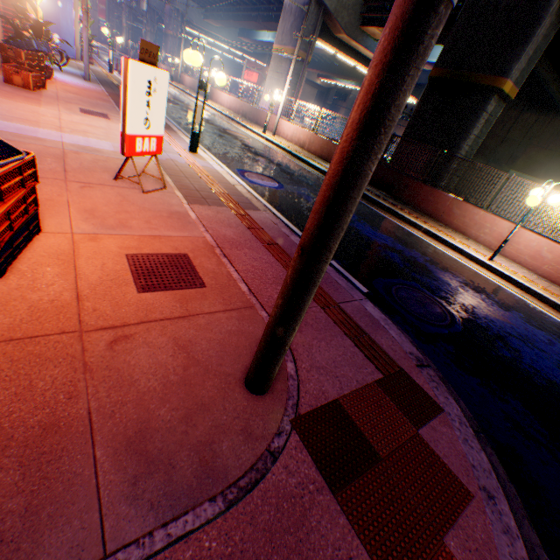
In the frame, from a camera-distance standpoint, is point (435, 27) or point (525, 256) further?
point (525, 256)

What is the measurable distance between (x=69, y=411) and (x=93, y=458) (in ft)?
1.06

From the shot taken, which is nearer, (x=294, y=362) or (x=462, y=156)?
(x=294, y=362)

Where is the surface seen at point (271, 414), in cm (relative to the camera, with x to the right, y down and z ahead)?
(-6, 96, 201)

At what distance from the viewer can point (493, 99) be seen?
10.7 metres

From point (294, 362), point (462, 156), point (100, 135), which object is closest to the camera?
point (294, 362)

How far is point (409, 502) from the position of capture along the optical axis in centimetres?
180

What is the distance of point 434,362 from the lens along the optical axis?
3.54m

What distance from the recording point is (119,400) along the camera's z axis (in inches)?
69.3

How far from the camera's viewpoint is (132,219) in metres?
3.66

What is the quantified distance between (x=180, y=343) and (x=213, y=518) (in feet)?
3.90

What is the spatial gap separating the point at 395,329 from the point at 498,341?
8.00 feet

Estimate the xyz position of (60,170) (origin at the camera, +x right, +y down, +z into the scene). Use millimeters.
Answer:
(-3263, -1635, 4168)

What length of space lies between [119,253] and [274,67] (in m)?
23.7

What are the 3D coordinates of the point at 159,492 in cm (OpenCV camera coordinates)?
(-62, 110, 145)

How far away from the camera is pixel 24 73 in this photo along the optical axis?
7.29 metres

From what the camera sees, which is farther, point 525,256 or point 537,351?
point 525,256

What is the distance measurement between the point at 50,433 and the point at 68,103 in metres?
9.57

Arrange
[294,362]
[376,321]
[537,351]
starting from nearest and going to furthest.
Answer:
[294,362], [376,321], [537,351]

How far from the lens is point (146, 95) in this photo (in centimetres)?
393

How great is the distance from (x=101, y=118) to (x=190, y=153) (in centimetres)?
259

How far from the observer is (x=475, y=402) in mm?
3154

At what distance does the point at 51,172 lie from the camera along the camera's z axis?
4.00 m
